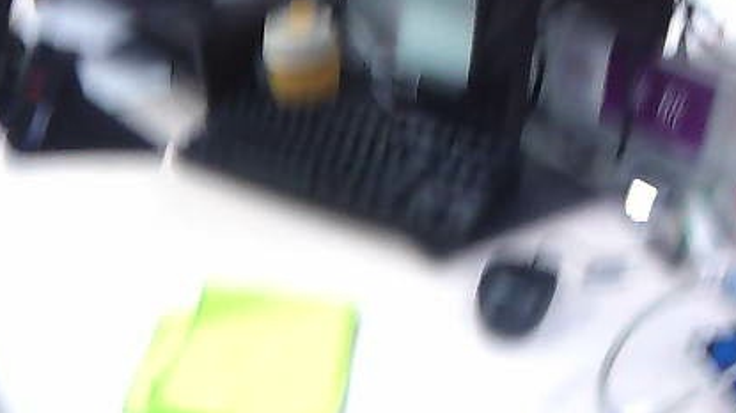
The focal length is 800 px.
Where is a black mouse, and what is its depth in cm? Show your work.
Position in the image: (516, 289)
Endpoints: (478, 288), (548, 306)
Size in pixels = √((548 − 478)² + (306 − 288)²) = 72 px
Actual size ≈ 5.8 cm
Distance from the camera = focal length × actual size ÷ size in pixels = 800 × 5.8 ÷ 72 = 64.4 cm
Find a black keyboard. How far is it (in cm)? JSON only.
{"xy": [421, 174], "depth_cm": 78.0}
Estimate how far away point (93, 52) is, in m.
1.13
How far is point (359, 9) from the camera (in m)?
1.08
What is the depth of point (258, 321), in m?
0.67
